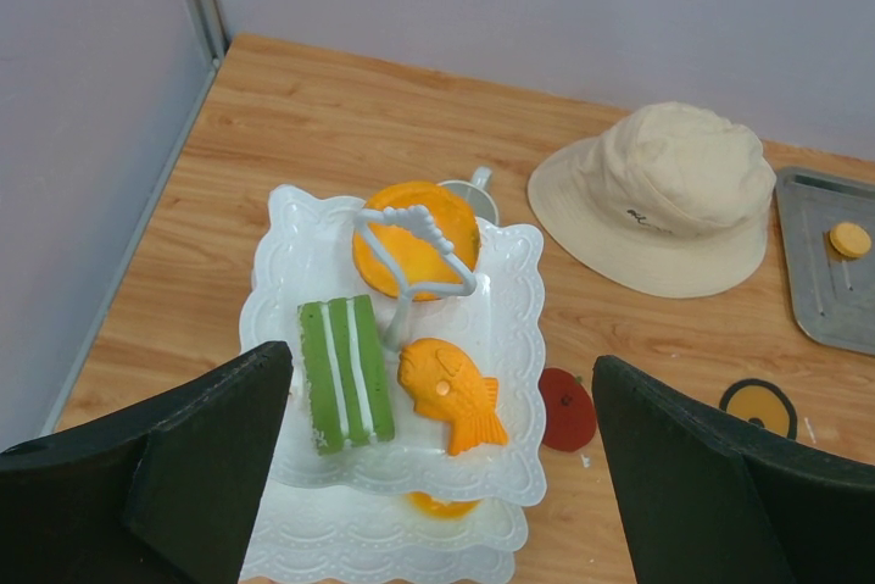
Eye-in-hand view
What's the straight-line gap from fingertip to the orange fish pastry at (453, 394), in centimeters? Just the number.
Answer:
9.5
How far to go forward till I'm level with the cake slice, in centimeters? Just the number.
Answer:
3.6
how far to the round pastry at (417, 257) from the fingertips
[centimeters] Just the number.
Answer:
10.0
